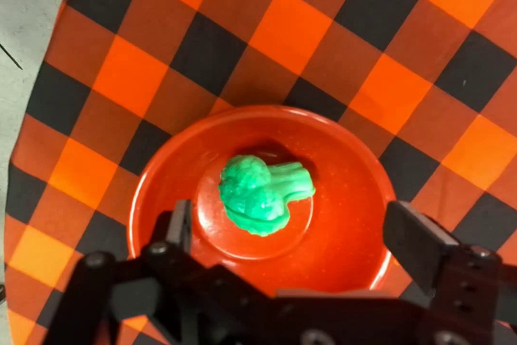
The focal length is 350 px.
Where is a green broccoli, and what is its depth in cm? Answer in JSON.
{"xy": [259, 187], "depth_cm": 21.0}
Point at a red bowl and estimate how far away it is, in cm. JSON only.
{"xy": [325, 255], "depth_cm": 24.8}
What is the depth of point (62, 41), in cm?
24.1
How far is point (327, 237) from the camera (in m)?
0.249
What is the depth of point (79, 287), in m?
0.096
